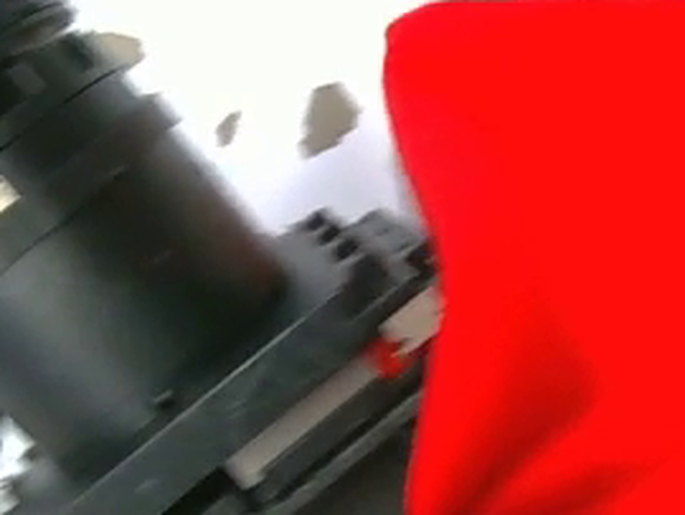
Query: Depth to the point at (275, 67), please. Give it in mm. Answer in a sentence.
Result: The point at (275, 67) has a depth from the camera of 274 mm.
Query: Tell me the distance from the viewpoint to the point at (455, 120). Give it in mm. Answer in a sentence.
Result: Along the camera's viewing axis, the point at (455, 120) is 189 mm out.
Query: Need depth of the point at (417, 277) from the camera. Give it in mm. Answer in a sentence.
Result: The point at (417, 277) sits 158 mm from the camera.
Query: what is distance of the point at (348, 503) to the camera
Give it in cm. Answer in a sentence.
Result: The point at (348, 503) has a depth from the camera of 17 cm.
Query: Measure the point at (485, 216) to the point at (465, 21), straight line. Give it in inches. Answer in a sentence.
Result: A string stretched from the point at (485, 216) to the point at (465, 21) would measure 2 in.
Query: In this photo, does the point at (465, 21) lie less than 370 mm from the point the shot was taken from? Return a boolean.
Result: True
